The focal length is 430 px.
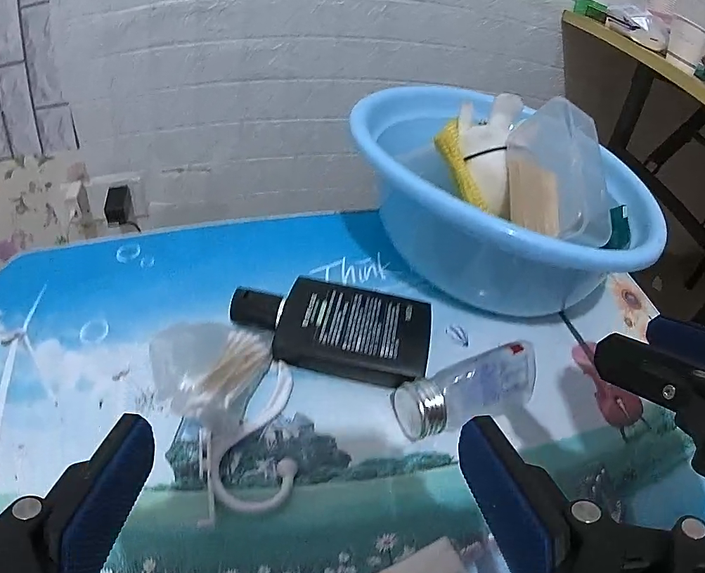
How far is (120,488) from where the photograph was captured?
0.079 meters

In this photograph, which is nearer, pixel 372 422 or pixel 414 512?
pixel 414 512

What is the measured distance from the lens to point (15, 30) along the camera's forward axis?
434 millimetres

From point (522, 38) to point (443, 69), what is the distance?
17.6 cm

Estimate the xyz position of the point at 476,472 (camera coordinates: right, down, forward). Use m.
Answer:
(0.033, 0.047, 0.100)

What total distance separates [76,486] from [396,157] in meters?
0.338

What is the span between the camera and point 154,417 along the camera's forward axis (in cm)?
21.0

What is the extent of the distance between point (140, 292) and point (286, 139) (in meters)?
0.528

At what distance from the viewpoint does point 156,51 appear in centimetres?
55.5

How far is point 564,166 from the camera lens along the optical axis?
8.96 inches

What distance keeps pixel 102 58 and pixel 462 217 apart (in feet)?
2.089

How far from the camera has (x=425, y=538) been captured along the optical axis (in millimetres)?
183

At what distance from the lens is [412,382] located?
0.763ft

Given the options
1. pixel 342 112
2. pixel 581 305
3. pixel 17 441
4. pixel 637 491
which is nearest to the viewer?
pixel 17 441

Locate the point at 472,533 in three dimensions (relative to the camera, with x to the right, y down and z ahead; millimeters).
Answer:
(64, 123, 186)

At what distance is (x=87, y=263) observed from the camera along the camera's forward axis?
0.291m

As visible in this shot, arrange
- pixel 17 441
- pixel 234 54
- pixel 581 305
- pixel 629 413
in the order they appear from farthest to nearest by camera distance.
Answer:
1. pixel 234 54
2. pixel 581 305
3. pixel 629 413
4. pixel 17 441

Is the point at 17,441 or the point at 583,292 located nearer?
the point at 17,441

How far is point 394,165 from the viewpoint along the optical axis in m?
0.240

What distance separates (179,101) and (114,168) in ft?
0.591

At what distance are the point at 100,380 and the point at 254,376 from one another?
0.321 feet

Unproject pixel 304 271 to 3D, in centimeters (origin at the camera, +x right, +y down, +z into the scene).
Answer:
(-3.5, -1.1, 31.1)

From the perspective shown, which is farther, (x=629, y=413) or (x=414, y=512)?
(x=629, y=413)
